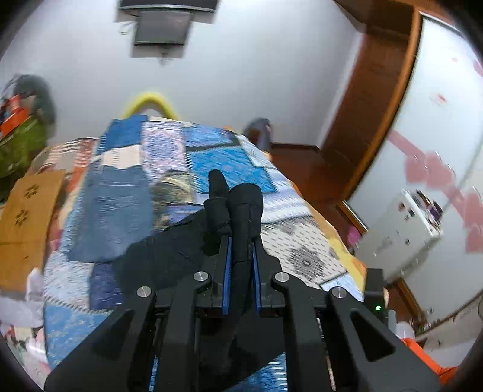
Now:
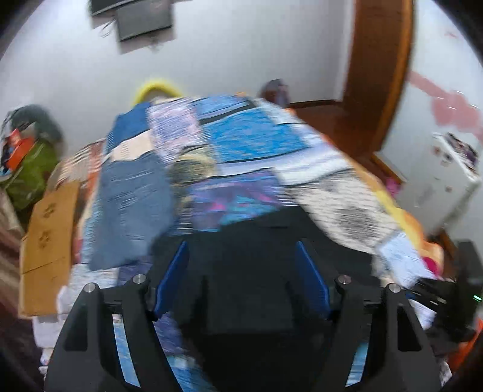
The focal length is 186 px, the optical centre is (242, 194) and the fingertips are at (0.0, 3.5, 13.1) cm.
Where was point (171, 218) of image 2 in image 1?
[148, 231]
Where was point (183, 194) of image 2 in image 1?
[162, 212]
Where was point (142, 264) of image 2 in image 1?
[116, 265]
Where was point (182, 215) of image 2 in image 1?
[158, 231]
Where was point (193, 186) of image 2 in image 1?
[171, 208]
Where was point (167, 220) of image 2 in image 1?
[144, 232]
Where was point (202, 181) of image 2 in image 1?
[179, 205]
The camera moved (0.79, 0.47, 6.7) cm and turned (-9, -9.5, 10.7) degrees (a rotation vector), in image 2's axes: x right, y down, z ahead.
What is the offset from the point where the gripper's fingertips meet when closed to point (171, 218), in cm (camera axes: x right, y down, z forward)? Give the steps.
In image 1: (148, 231)
Lens distortion: too large to triangulate
Depth ≈ 32.1 cm
Right of the camera ≈ -12.9 cm
Down from the camera ≈ 4.4 cm
From the fingertips = (right, down, depth) − fingertips = (-12.9, 4.4, 32.1) − (0.0, 3.5, 13.1) = (-12.9, 0.9, 19.0) cm
Between the fingers? no
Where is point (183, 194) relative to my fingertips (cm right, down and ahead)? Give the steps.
In image 1: (162, 212)
Lens distortion: too large to triangulate
Depth ≈ 35.6 cm
Right of the camera ≈ -11.5 cm
Down from the camera ≈ -0.1 cm
From the fingertips = (right, down, depth) − fingertips = (-11.5, -0.1, 35.6) − (0.0, 3.5, 13.1) = (-11.5, -3.6, 22.5) cm
Between the fingers? no
